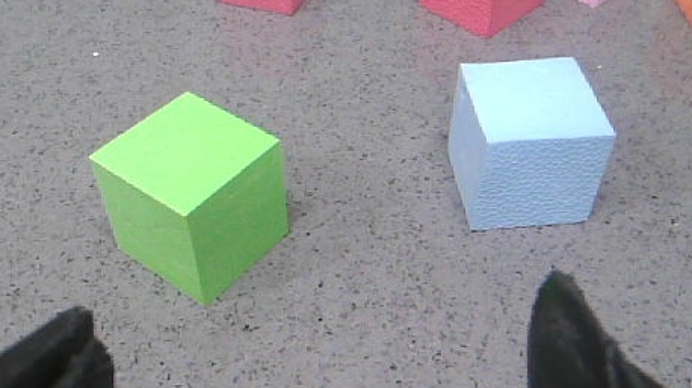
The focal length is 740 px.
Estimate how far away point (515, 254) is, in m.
0.363
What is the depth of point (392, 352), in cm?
32.4
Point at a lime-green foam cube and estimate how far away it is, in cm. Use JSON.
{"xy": [192, 178], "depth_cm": 31.2}
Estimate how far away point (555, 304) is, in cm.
10.5
